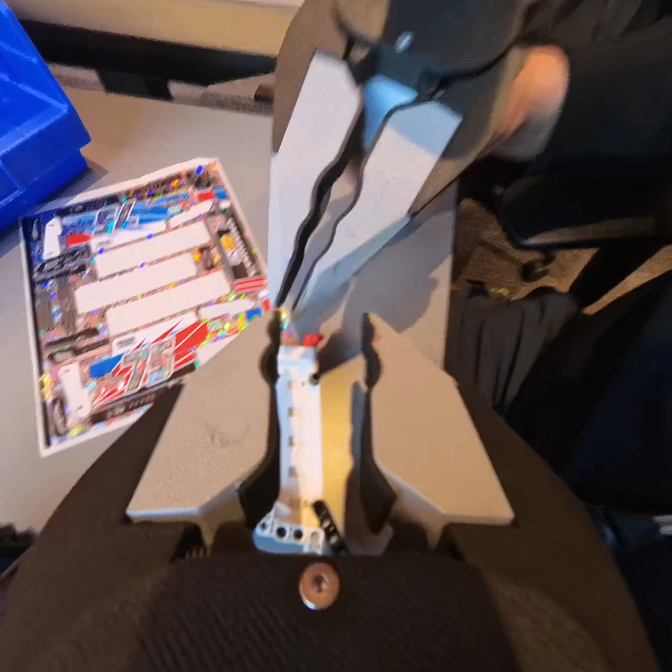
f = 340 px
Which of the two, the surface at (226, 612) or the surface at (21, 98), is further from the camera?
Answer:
the surface at (21, 98)
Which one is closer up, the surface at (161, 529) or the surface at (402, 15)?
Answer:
the surface at (161, 529)
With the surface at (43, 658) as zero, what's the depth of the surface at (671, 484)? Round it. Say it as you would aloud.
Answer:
eleven centimetres
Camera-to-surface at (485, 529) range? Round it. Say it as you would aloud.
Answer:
six centimetres
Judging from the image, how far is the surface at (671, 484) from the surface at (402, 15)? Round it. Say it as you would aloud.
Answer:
twenty-two centimetres
